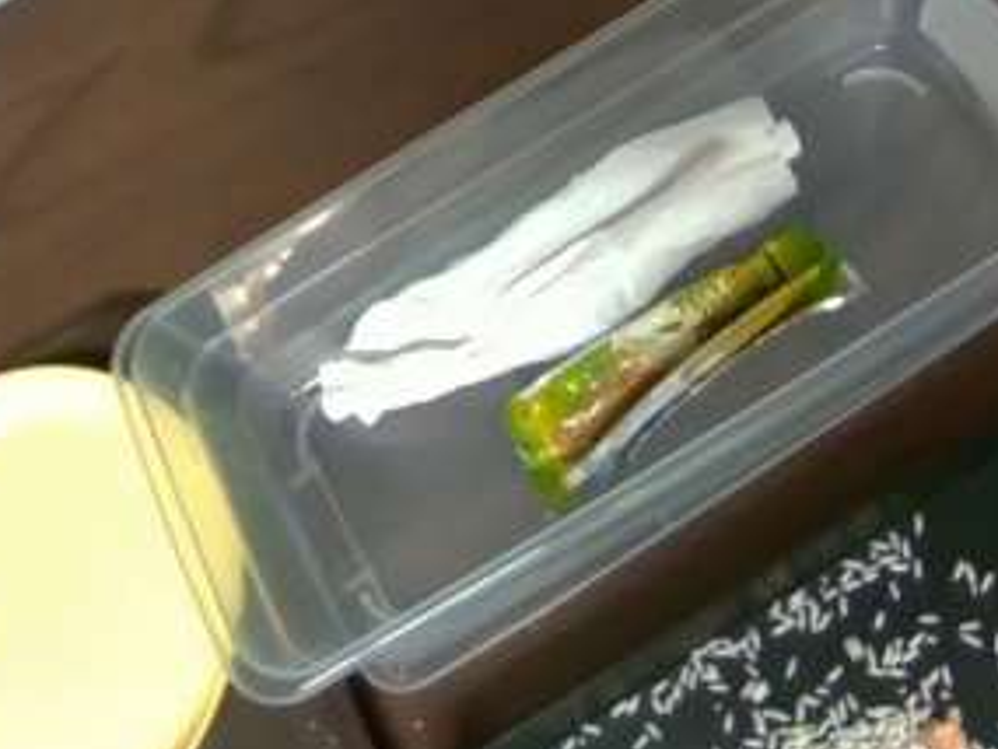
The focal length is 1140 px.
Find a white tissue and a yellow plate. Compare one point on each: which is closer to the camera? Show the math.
White tissue: at (695, 180), depth: about 42.2 cm
Yellow plate: at (8, 474), depth: about 47.0 cm
Compare the depths: 42.2 < 47.0
Closer: white tissue
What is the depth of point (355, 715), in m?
0.41
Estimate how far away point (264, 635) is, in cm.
34.3
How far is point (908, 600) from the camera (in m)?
0.38
